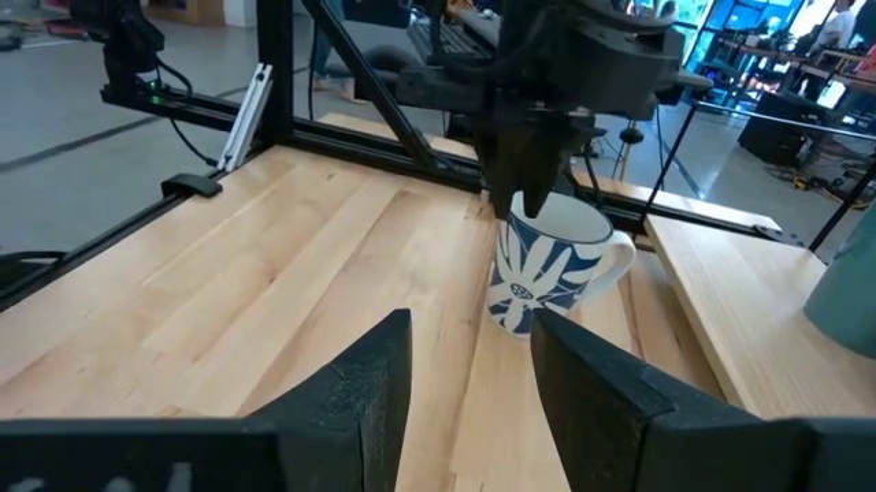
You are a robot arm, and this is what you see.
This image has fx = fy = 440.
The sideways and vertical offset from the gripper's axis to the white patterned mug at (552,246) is 7.3 cm right and 5.5 cm down.
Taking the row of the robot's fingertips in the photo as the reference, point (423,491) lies below it.
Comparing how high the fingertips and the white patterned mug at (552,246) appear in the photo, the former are lower.
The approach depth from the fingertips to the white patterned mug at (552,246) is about 20.2 cm.
